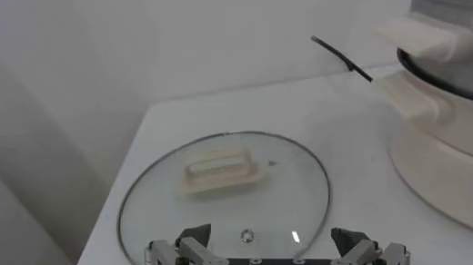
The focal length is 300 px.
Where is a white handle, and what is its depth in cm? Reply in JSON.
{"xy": [419, 104], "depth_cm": 27.2}
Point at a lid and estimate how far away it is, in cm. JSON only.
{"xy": [241, 181], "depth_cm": 36.9}
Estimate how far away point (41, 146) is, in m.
0.682
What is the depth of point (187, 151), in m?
0.485
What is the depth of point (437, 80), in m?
0.273
